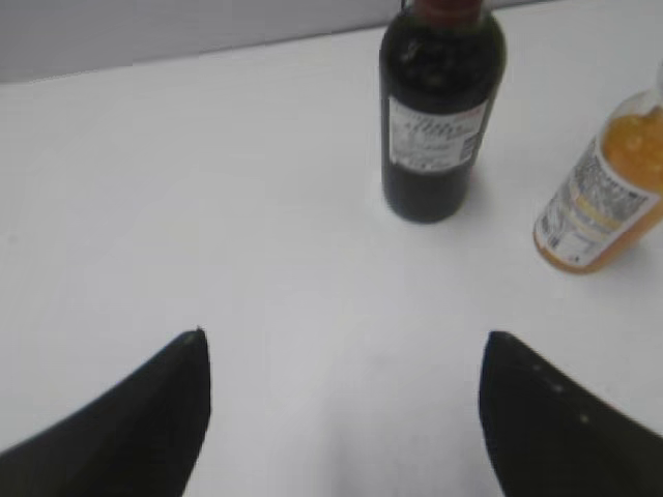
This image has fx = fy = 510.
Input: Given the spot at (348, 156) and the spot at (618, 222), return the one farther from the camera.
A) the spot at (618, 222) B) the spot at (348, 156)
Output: B
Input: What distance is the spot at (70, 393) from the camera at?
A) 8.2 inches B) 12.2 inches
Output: B
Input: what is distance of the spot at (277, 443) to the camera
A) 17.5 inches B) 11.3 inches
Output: B
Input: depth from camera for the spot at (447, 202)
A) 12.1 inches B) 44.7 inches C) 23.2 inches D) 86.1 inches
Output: A
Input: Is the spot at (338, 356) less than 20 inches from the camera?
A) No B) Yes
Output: B
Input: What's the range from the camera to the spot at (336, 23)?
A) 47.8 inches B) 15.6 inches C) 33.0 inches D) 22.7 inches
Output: B
